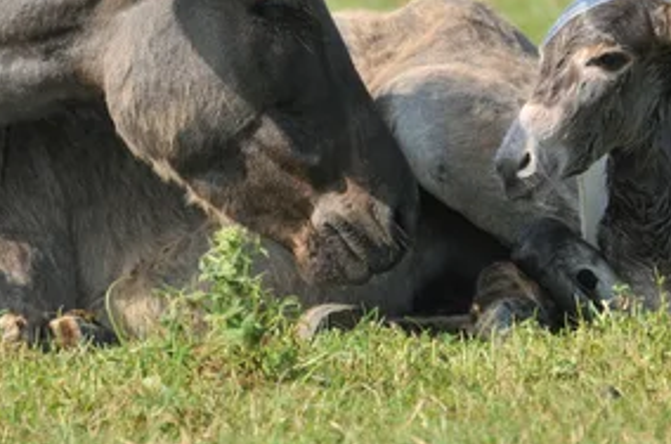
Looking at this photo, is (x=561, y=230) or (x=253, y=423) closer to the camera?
(x=253, y=423)

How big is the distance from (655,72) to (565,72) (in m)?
0.40

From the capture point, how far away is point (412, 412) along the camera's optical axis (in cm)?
1137

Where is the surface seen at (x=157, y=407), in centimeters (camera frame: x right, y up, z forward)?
(-44, -46, 1141)

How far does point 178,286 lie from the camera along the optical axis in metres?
14.0

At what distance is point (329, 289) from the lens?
14.1 meters

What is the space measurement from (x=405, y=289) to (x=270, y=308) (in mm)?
2423

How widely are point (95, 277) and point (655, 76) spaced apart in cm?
205

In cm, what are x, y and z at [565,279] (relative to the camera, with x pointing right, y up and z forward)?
(70, -17, 1392)

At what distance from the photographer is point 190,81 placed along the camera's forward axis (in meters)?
13.0

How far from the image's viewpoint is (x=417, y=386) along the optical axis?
39.1 feet

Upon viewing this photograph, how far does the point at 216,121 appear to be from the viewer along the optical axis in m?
13.1

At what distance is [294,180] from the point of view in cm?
1330

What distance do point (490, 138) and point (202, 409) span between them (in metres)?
3.24

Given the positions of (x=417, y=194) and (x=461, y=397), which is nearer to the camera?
(x=461, y=397)

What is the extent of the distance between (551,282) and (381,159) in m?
0.78

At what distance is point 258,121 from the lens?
1318 centimetres

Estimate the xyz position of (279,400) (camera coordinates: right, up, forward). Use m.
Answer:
(-0.14, -0.45, 11.59)

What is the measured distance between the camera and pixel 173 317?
40.9 feet

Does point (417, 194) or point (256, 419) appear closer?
point (256, 419)

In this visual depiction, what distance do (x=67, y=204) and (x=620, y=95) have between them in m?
2.07
